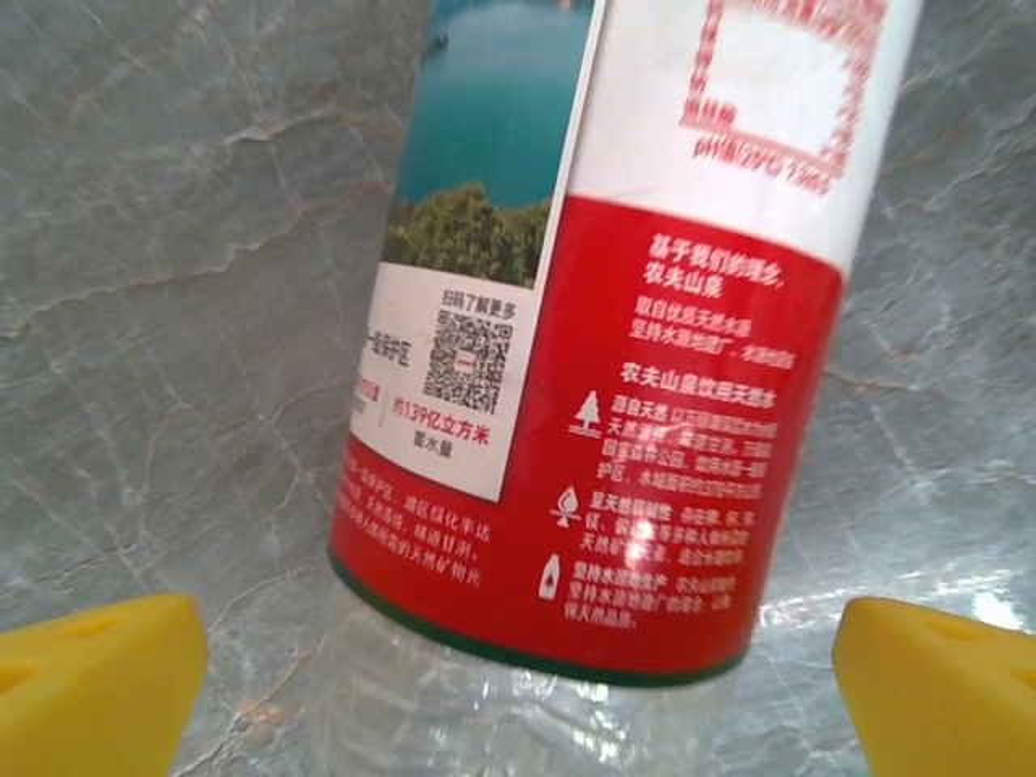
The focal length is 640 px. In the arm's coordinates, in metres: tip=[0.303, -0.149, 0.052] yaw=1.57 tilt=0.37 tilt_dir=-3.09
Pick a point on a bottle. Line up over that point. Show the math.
Bottle: pixel (627, 211)
Where the gripper would land: (518, 625)
Offset right in the image: about 0.013 m
Offset up in the image: about 0.055 m
Image right, in the arm's axes = (cos(yaw), sin(yaw)) = (cos(1.57), sin(1.57)) = (0.001, 1.000)
Image up, in the arm's axes = (-sin(yaw), cos(yaw)) = (-1.000, 0.001)
Move = offset right * image right + offset up * image up = 0.013 * (0.001, 1.000) + 0.055 * (-1.000, 0.001) = (-0.055, 0.013) m
New position = tip + move = (0.303, -0.149) + (-0.055, 0.013) = (0.248, -0.136) m
Distance to move = sqrt((-0.055)^2 + 0.013^2) = 0.057 m
Lined up before the move (within 0.02 m)? 0.057 >= 0.02, so no
